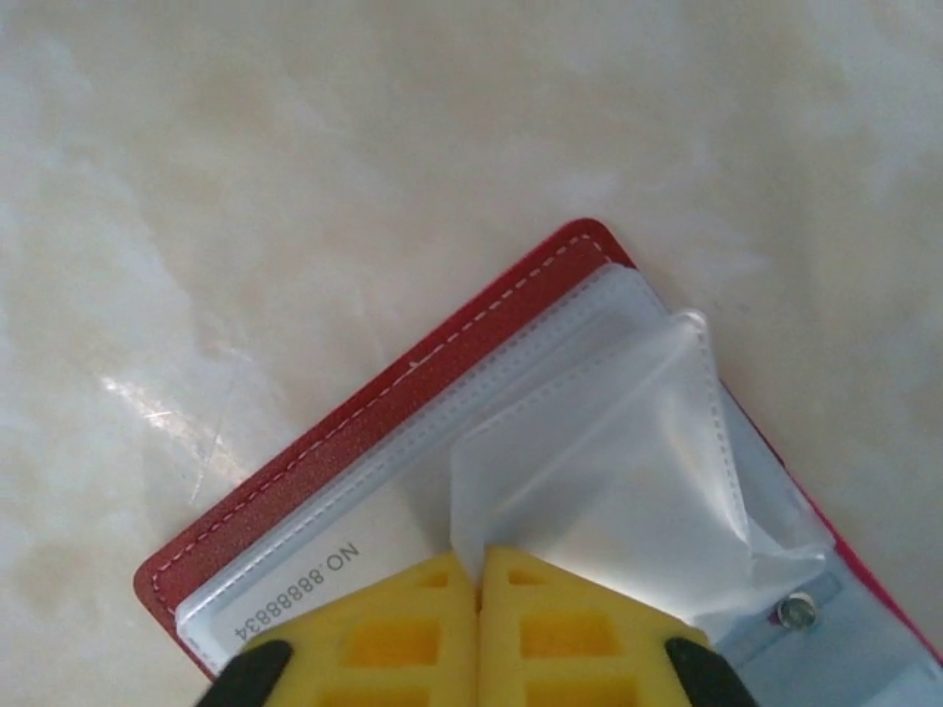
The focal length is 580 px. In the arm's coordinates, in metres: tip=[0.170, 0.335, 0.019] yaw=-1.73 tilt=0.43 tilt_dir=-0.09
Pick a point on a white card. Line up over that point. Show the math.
White card: pixel (332, 560)
Going straight down, the gripper lands at: (477, 551)
Offset right in the image: about -0.025 m
Offset up in the image: about 0.000 m
Image right, in the arm's axes = (cos(yaw), sin(yaw)) = (cos(-1.73), sin(-1.73)) = (-0.159, -0.987)
Image up, in the arm's axes = (-sin(yaw), cos(yaw)) = (0.987, -0.159)
Move = offset right * image right + offset up * image up = -0.025 * (-0.159, -0.987) + 0.000 * (0.987, -0.159) = (0.004, 0.025) m
Goal = tip + move = (0.170, 0.335) + (0.004, 0.025) = (0.174, 0.360) m
Distance to move = sqrt(0.004^2 + 0.025^2) = 0.025 m
Lined up before the move (within 0.02 m)? 0.025 >= 0.02, so no
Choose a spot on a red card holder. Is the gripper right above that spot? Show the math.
Red card holder: pixel (296, 464)
Going straight down, the gripper lands at: (477, 551)
Offset right in the image: about -0.032 m
Offset up in the image: about 0.016 m
Image right, in the arm's axes = (cos(yaw), sin(yaw)) = (cos(-1.73), sin(-1.73)) = (-0.159, -0.987)
Image up, in the arm's axes = (-sin(yaw), cos(yaw)) = (0.987, -0.159)
Move = offset right * image right + offset up * image up = -0.032 * (-0.159, -0.987) + 0.016 * (0.987, -0.159) = (0.021, 0.029) m
Goal = tip + move = (0.170, 0.335) + (0.021, 0.029) = (0.191, 0.364) m
Distance to move = sqrt(0.021^2 + 0.029^2) = 0.036 m
Lined up (within 0.02 m)? 0.036 >= 0.02, so no
